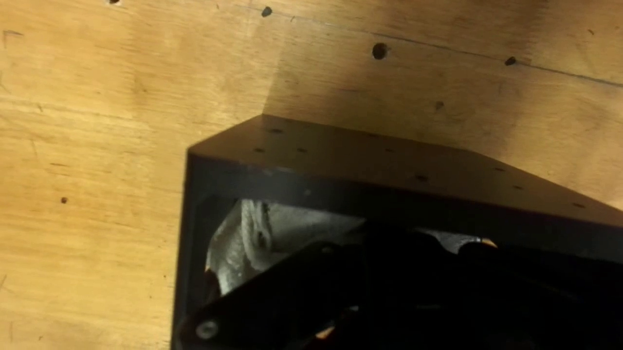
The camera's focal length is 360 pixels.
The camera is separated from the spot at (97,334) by 26.3 cm.
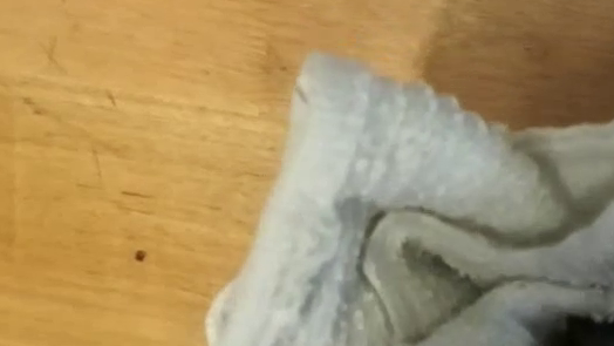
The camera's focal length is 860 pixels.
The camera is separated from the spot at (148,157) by 34.1 cm.
